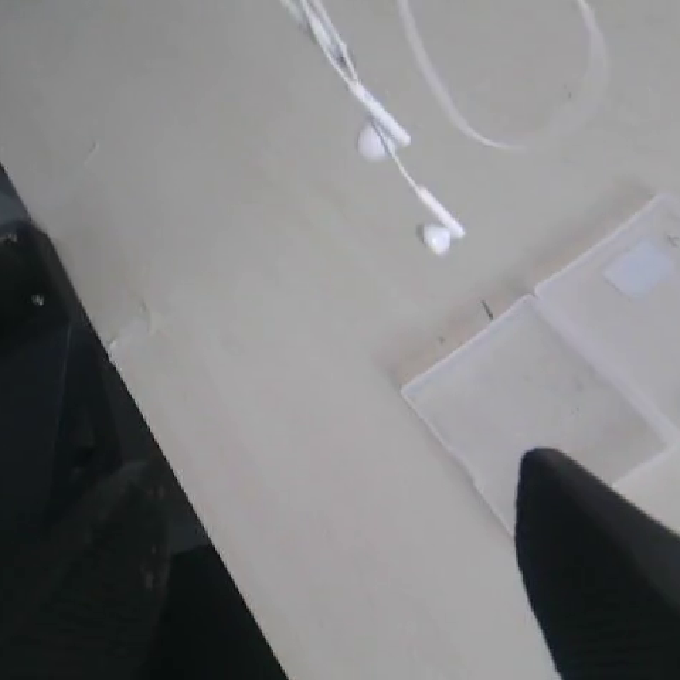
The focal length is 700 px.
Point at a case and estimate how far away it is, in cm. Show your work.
Location: (546, 395)
Edges: (544, 280), (668, 446)
Span in the image = sqrt((668 - 544)**2 + (446 - 280)**2) = 207 px
Physical span ~ 11.1 cm
Distance = focal length * physical span / span in the image = 700 * 11.1 / 207 = 37.5 cm
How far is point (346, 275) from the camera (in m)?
0.461
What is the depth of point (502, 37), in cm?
48.8
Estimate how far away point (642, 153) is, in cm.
41.9
